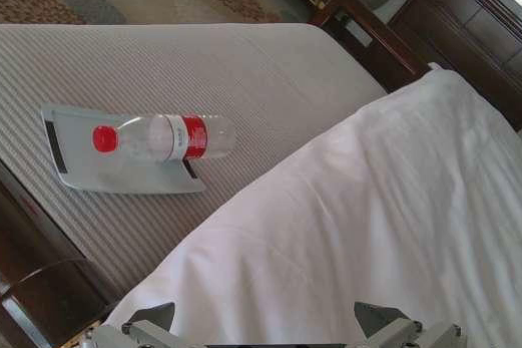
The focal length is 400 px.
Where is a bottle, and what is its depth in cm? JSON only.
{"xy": [158, 136], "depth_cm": 52.6}
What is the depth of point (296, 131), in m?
0.862
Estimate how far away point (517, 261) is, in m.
0.612
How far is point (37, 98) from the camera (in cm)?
51.7
